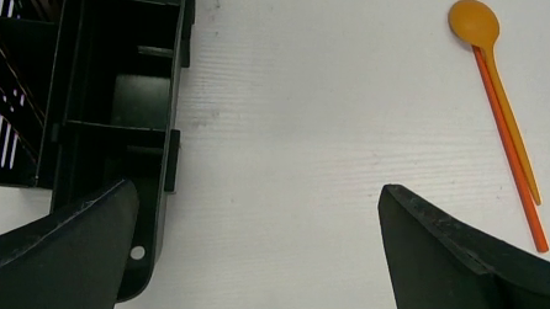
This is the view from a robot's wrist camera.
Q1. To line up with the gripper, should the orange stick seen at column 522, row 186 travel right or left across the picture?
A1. left

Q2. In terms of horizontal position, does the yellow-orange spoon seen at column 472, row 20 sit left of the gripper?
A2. No.

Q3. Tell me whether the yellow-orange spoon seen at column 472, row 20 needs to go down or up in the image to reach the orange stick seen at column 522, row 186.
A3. down

